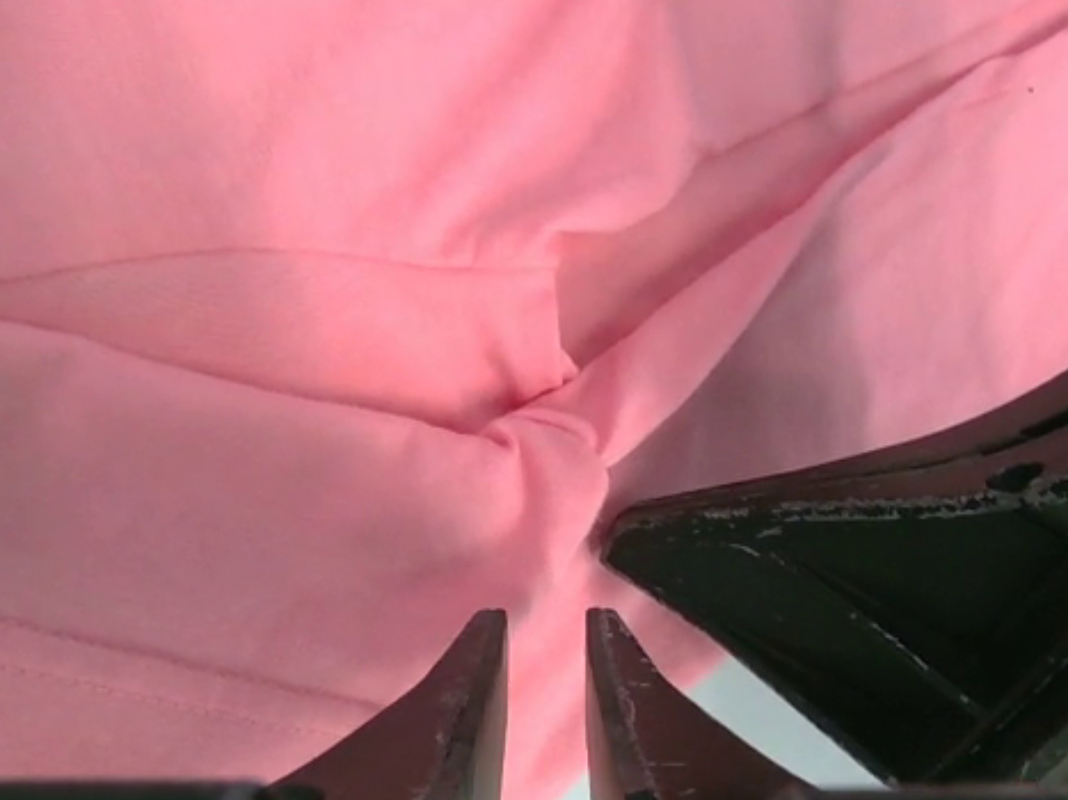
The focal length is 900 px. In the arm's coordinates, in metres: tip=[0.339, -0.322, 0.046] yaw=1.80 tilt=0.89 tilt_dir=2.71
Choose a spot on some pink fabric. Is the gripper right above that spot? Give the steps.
Pink fabric: pixel (266, 307)
Spot straight below the gripper: (473, 602)
Gap right in the image ≈ -0.033 m
Gap up in the image ≈ 0.053 m
Image right, in the arm's axes = (cos(yaw), sin(yaw)) = (cos(1.80), sin(1.80)) = (-0.227, 0.974)
Image up, in the arm's axes = (-sin(yaw), cos(yaw)) = (-0.974, -0.227)
Move = gap right × image right + gap up × image up = -0.033 × (-0.227, 0.974) + 0.053 × (-0.974, -0.227) = (-0.044, -0.044) m
New position = tip + move = (0.339, -0.322) + (-0.044, -0.044) = (0.295, -0.366) m
Distance to move = √((-0.044)² + (-0.044)²) = 0.062 m
Lined up (within 0.02 m)? 0.062 ≥ 0.02, so no
